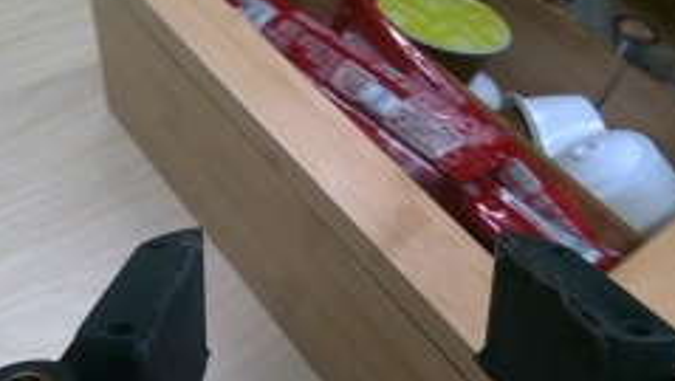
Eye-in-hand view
depth of the surface at (659, 23) - 29.5 centimeters
farther from lens, the surface at (628, 218) or the surface at (461, 376) - the surface at (628, 218)
distant one of the surface at (120, 136), the surface at (187, 63) - the surface at (120, 136)
